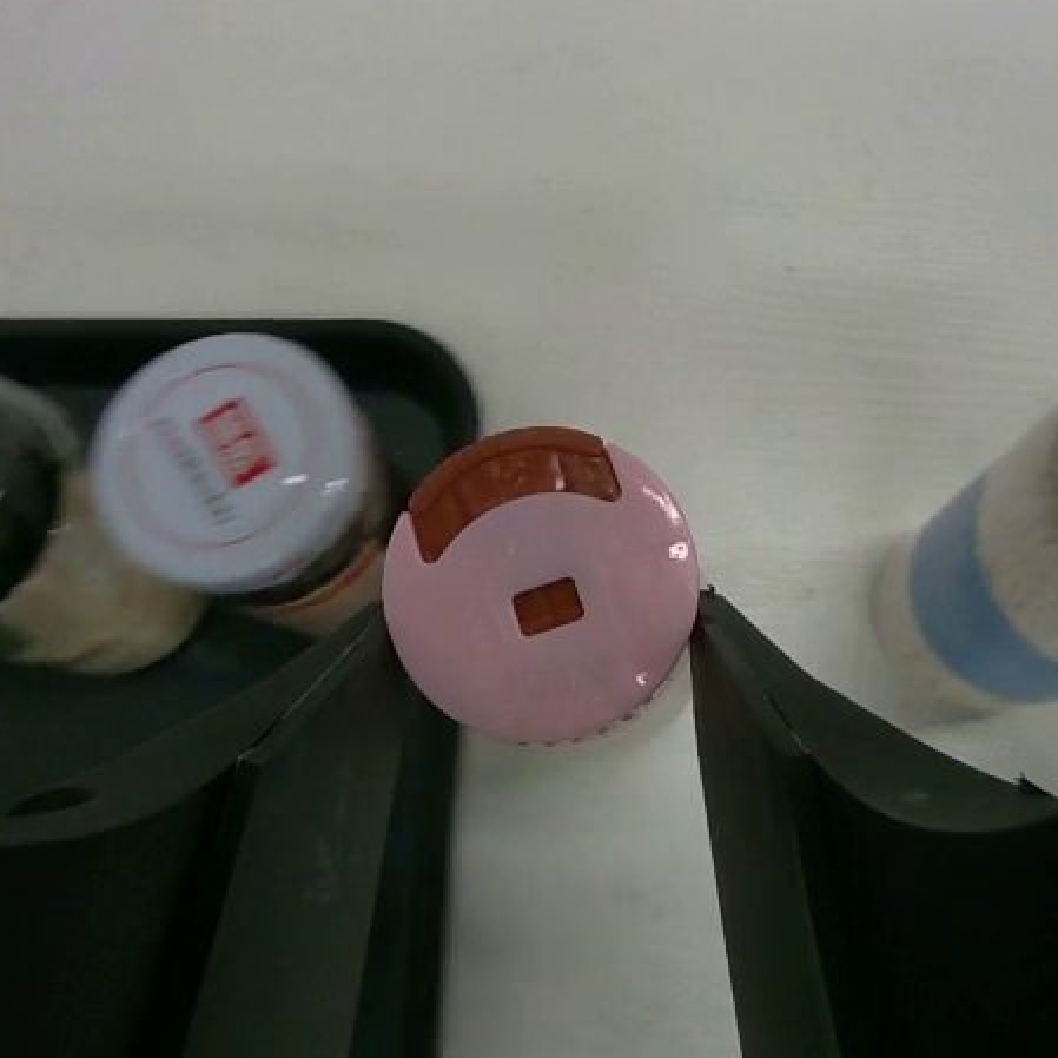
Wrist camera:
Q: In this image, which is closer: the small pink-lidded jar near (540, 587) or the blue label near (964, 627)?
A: The small pink-lidded jar.
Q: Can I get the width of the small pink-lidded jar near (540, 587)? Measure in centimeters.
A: 4.5 centimeters.
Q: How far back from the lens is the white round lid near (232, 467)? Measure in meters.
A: 0.205 meters.
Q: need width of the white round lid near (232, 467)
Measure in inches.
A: 2.3 inches.
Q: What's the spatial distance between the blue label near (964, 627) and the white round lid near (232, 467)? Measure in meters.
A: 0.164 meters.
